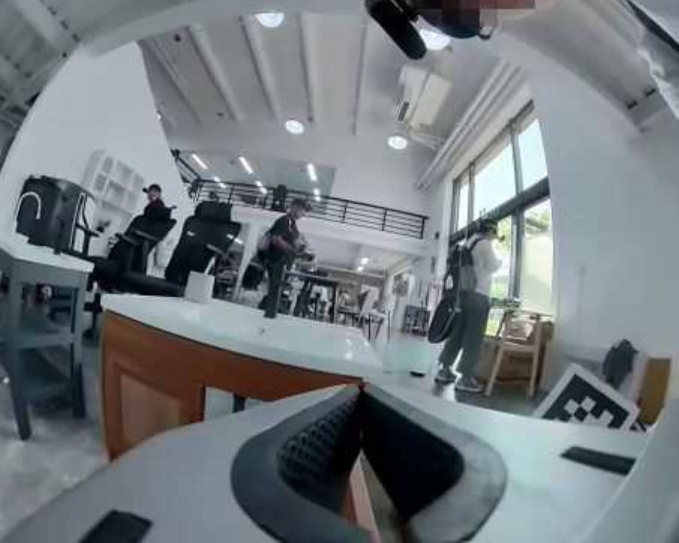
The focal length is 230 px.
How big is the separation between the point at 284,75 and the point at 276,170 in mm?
3139

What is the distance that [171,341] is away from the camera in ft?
1.24

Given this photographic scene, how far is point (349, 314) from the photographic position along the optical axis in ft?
10.45

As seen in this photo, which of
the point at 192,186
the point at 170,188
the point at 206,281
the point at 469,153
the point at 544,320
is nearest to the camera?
the point at 206,281

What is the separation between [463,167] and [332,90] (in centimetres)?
423.0

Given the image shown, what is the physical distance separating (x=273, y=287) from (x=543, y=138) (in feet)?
12.84

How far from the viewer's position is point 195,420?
1.173ft

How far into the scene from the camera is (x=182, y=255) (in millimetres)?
1576

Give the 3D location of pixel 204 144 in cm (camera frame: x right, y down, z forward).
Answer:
(-487.9, -452.1, 687.9)

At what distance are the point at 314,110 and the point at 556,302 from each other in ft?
24.38

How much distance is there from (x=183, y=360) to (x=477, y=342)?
79.84 inches

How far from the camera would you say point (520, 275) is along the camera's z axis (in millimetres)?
2991

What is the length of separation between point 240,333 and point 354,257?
717.4 cm

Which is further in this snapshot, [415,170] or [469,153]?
[415,170]

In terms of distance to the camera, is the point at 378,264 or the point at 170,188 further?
the point at 378,264

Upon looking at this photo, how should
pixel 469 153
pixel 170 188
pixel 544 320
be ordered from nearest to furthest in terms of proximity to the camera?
1. pixel 544 320
2. pixel 170 188
3. pixel 469 153

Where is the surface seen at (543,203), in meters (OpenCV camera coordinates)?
(3.171, -1.097, 2.658)

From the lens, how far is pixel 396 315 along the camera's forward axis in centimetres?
643.2

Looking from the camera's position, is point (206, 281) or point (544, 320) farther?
point (544, 320)

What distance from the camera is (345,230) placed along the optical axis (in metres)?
6.86

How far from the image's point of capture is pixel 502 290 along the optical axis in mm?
3321

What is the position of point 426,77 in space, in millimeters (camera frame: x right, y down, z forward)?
(1702, -4003, 3557)

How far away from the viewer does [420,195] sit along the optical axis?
22.667 ft
